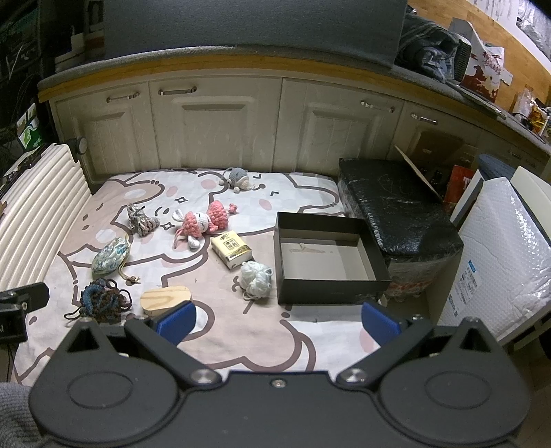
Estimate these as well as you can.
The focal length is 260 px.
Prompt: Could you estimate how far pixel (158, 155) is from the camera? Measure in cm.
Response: 61.5

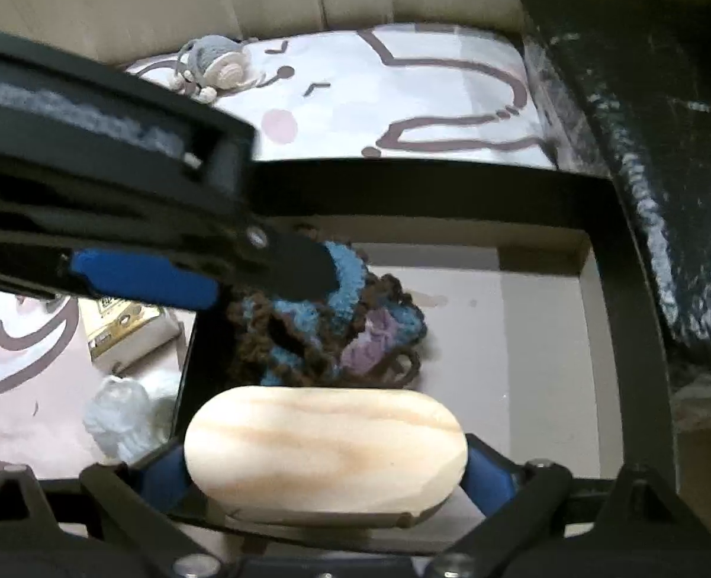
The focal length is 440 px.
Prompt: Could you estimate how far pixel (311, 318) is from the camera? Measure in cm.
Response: 20.5

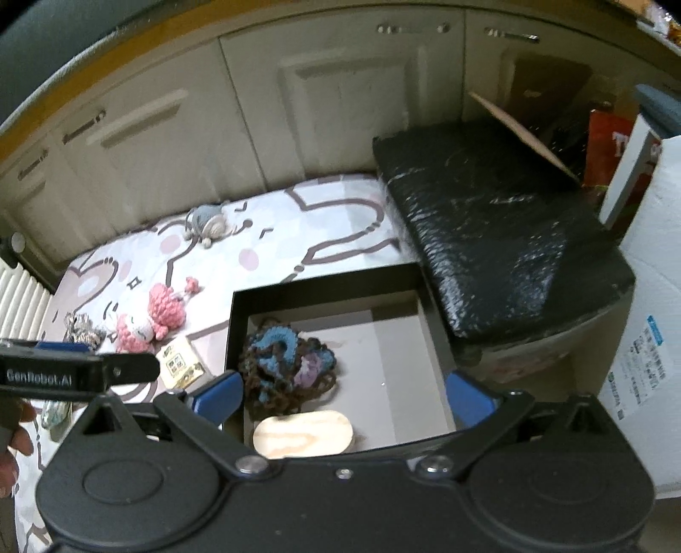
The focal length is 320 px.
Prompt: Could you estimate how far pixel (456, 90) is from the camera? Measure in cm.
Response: 39.0

